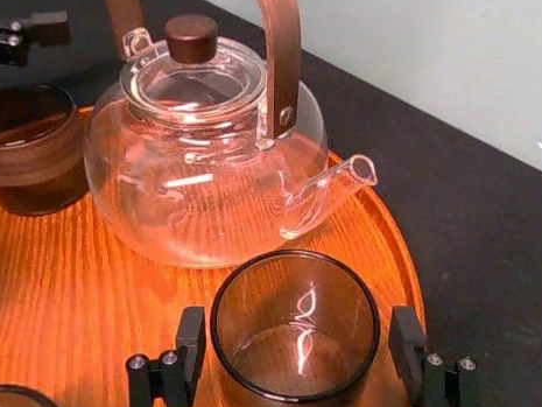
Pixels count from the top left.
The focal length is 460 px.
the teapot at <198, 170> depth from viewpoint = 22.8 cm
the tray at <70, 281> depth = 26.5 cm
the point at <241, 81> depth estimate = 23.9 cm
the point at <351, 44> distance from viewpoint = 43.1 cm
